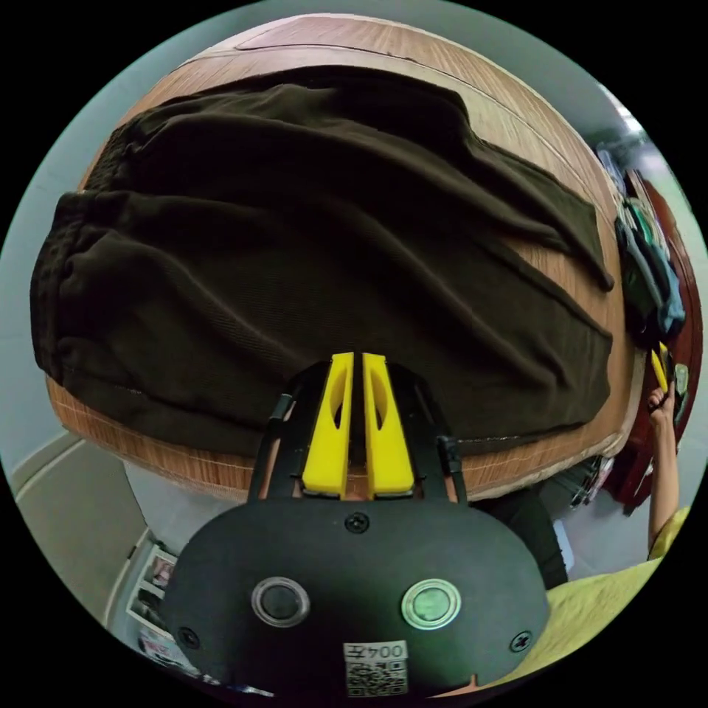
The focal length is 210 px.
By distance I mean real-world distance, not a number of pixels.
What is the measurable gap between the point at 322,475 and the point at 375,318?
0.12 metres

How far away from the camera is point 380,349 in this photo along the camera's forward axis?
167 millimetres

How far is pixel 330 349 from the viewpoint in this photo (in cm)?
15.7

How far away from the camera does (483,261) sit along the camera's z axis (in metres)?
0.17

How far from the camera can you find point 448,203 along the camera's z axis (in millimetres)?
143

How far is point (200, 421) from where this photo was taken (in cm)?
14.2

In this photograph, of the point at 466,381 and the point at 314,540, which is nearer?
the point at 314,540

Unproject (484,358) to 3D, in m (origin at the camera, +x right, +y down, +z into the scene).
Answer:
(0.129, -0.002, 0.186)

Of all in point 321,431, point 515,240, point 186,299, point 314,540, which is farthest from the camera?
point 515,240

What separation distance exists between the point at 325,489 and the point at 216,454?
0.16m

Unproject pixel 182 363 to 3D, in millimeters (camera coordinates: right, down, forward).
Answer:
(-137, 2, 130)

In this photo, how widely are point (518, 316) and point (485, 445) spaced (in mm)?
153

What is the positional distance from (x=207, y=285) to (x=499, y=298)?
272 millimetres

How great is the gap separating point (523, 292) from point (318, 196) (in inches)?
9.41

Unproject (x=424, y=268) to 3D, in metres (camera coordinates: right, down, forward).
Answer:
(0.057, -0.077, 0.157)

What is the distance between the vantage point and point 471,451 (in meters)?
0.20

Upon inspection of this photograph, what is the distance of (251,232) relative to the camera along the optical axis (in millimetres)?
129

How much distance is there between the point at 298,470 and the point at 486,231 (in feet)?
0.83

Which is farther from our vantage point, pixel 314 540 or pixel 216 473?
pixel 216 473

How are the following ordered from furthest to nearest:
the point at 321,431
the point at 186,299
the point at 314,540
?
the point at 186,299 > the point at 321,431 > the point at 314,540

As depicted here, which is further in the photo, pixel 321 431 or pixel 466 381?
pixel 466 381

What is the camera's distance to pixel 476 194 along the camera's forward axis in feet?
0.47

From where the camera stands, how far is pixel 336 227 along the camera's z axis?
0.14 meters
